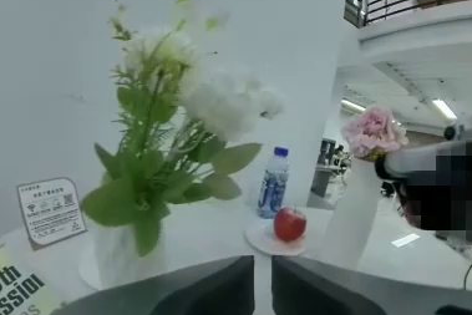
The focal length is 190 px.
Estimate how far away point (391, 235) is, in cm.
54.0
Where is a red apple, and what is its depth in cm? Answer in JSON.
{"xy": [289, 220], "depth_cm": 41.7}
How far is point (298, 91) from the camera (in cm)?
60.3
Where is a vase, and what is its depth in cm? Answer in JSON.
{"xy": [350, 225], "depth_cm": 33.3}
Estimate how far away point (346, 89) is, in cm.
425.1
